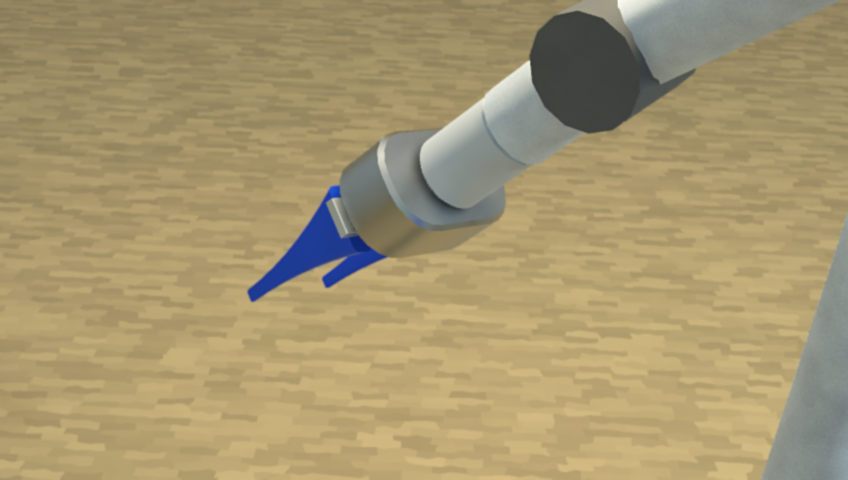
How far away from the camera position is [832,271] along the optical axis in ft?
1.937

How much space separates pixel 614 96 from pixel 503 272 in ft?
2.023

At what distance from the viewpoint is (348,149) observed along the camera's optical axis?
4.704 feet

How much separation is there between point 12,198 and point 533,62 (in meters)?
0.799

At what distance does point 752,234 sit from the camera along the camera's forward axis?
131.8 centimetres

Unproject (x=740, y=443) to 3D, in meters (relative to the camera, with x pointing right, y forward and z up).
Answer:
(0.237, 1.045, -0.152)

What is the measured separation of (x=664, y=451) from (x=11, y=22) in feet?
3.375

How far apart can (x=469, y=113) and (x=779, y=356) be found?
1.778ft

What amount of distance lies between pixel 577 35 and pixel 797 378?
182mm

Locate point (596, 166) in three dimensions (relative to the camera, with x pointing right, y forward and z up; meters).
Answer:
(0.176, 1.425, 0.075)

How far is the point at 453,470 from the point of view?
1004 millimetres

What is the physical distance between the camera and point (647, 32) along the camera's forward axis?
0.613 metres

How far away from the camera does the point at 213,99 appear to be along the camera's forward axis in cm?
152.3

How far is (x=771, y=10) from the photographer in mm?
570

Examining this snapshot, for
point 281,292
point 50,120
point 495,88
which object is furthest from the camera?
point 50,120

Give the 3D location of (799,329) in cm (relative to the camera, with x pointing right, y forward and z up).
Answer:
(31.8, 118.1, -7.6)

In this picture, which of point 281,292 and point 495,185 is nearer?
point 495,185

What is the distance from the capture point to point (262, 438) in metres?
1.026

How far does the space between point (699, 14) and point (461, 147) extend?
15.5cm

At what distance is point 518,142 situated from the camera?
0.681 meters

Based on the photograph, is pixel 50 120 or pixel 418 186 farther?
pixel 50 120

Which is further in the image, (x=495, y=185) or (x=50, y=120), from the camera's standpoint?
(x=50, y=120)

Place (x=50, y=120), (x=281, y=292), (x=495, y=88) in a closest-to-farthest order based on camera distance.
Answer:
(x=495, y=88), (x=281, y=292), (x=50, y=120)
